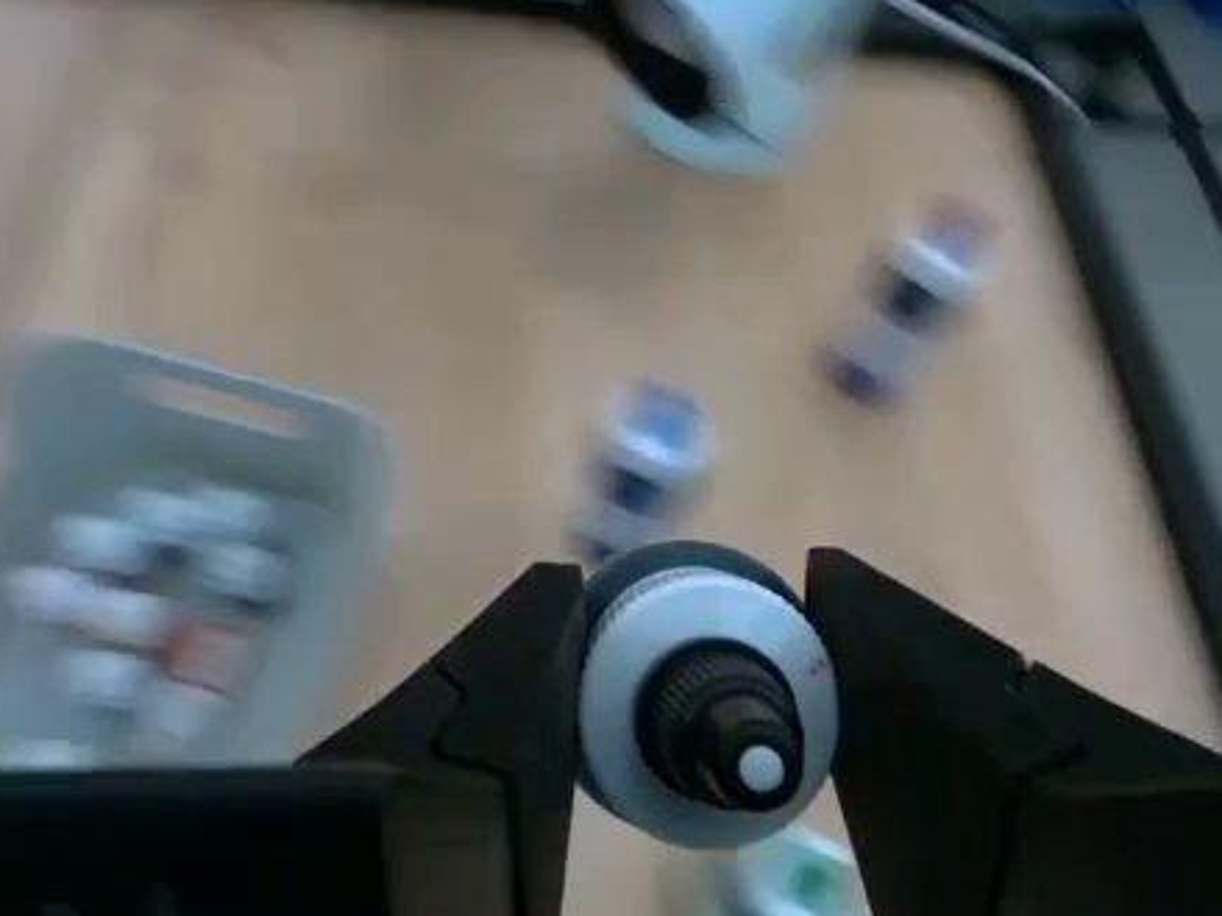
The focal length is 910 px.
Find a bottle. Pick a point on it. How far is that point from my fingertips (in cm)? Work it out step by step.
Where the fingertips would meet: at (697, 583), depth ≈ 10.9 cm
Bottle: at (928, 277), depth ≈ 34.8 cm
Forward = object depth - fingertip depth = 34.8 - 10.9 = 23.9 cm
Right of the fingertips ≈ 11.3 cm
Down from the fingertips ≈ -7.7 cm
Distance = sqrt(forward^2 + right^2 + down^2) = sqrt(23.9^2 + 11.3^2 + (-7.7)^2) = 27.5 cm
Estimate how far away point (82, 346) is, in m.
0.30
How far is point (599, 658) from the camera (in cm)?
8.5
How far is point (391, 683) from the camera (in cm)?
32.8
